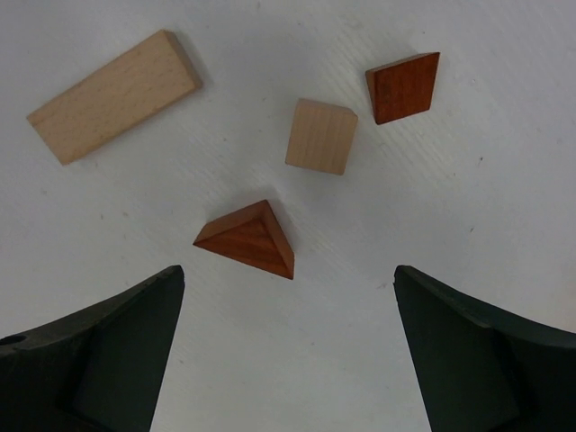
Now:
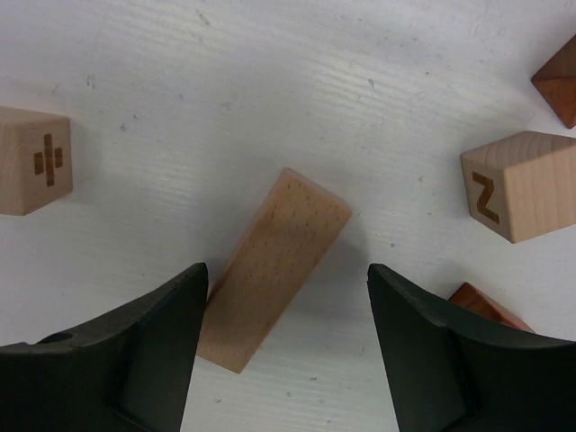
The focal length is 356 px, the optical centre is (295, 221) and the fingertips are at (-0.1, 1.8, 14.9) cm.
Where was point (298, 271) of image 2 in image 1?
[140, 109]
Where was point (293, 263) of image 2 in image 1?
[139, 99]
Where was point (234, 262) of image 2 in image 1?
[95, 72]
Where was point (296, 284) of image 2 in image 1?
[135, 119]
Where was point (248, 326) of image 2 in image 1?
[86, 129]
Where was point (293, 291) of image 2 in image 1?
[131, 123]
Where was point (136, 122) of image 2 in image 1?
out of view
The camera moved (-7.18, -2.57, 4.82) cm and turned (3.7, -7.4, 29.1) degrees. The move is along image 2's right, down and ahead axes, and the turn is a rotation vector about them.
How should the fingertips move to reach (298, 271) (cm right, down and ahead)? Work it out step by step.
Match in image 1: (140, 109)
Lens distortion: small
Without the rotation = (140, 109) rotated by (-3.7, 7.4, -29.1) degrees = (165, 210)
Parallax in x = 165 − 298 = -133 px
Pixels from centre = 165 − 295 = -130 px
Depth = (focal length × move right − pixels from centre × move ahead) / parallax = (356 × (-7.18) − (-130) × 4.82) / (-133) = (-2556.08 − (-626.6)) / (-133) = -1929.48 / (-133) = 14.5 cm
Right of the camera = (x − centre x) × depth / focal length = (298 − 295) × 14.5 / 356 = 0.1 cm
Down from the camera = (y − centre y) × depth / focal length = (271 − 221) × 14.5 / 356 = 2.0 cm
Offset = (right, down, depth) − fingertips = (0.1, 2.0, 14.5) − (-0.1, 1.8, 14.9) = (0.2, 0.2, -0.4) cm
Between the fingers? yes
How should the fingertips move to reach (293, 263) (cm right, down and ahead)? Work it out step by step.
Match in image 1: (139, 99)
Lens distortion: small
Without the rotation = (139, 99) rotated by (-3.7, 7.4, -29.1) degrees = (160, 203)
Parallax in x = 160 − 293 = -133 px
Pixels from centre = 160 − 295 = -135 px
Depth = (focal length × move right − pixels from centre × move ahead) / parallax = (356 × (-7.18) − (-135) × 4.82) / (-133) = (-2556.08 − (-650.7)) / (-133) = -1905.38 / (-133) = 14.3 cm
Right of the camera = (x − centre x) × depth / focal length = (293 − 295) × 14.3 / 356 = -0.1 cm
Down from the camera = (y − centre y) × depth / focal length = (263 − 221) × 14.3 / 356 = 1.7 cm
Offset = (right, down, depth) − fingertips = (-0.1, 1.7, 14.3) − (-0.1, 1.8, 14.9) = (0.0, -0.1, -0.6) cm
Between the fingers? yes
